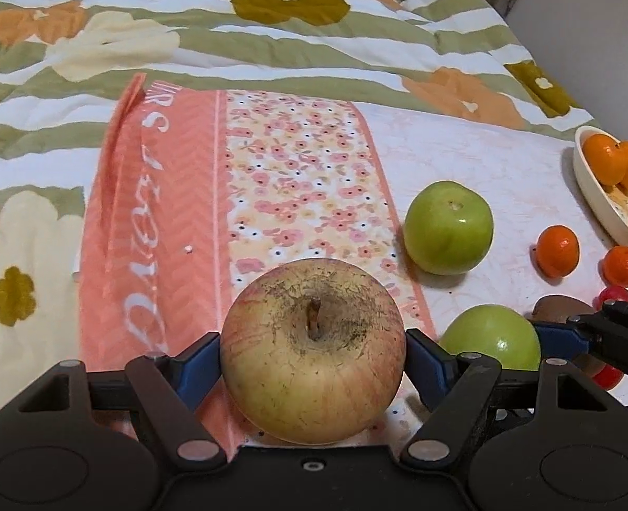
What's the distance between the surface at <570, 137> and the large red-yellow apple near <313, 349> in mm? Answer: 898 millimetres.
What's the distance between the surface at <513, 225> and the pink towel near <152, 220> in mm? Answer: 253 millimetres.
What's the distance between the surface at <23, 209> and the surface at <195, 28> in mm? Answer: 455 millimetres.
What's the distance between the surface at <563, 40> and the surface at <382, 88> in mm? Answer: 939 millimetres.
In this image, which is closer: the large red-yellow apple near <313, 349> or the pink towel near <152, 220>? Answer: The large red-yellow apple.
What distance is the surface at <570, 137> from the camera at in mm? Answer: 730 millimetres.
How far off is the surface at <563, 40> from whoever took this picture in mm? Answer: 999 millimetres.
